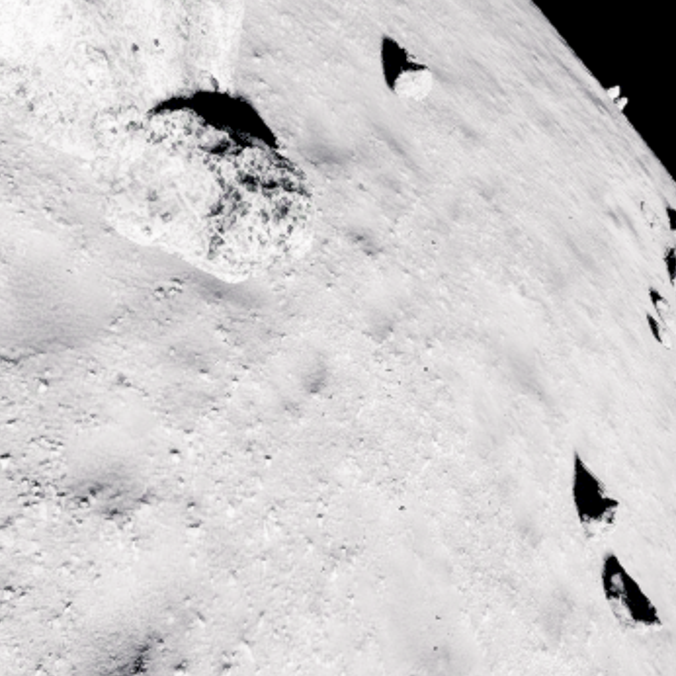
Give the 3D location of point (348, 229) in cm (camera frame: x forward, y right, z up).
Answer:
(748, 12, 133)

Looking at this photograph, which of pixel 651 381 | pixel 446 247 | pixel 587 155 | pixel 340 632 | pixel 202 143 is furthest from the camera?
pixel 587 155

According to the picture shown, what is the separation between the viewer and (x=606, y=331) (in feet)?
42.1

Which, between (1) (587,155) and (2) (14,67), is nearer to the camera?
(2) (14,67)

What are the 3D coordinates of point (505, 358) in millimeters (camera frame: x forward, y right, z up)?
(9453, 2304, -200)

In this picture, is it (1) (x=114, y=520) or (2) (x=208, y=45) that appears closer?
(1) (x=114, y=520)

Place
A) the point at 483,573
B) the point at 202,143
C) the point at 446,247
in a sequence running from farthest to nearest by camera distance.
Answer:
the point at 446,247
the point at 483,573
the point at 202,143

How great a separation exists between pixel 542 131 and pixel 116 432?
11.8m

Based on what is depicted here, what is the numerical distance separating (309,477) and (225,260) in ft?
6.92

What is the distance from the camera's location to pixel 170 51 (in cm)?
535

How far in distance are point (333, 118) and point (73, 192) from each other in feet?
13.5

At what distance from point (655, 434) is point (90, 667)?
11.7m

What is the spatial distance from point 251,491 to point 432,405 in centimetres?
298

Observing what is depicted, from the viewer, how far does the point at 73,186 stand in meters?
4.79

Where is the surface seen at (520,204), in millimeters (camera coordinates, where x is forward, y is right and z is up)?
(11452, 3218, 2457)

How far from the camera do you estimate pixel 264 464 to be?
5654mm

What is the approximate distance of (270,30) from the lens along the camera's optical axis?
7.39 meters

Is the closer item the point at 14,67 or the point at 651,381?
the point at 14,67

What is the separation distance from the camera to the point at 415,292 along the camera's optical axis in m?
8.18

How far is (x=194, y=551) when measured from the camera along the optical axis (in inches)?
194

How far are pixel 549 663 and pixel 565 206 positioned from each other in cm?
822

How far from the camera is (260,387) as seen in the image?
5.83m

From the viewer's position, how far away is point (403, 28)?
10.0 metres
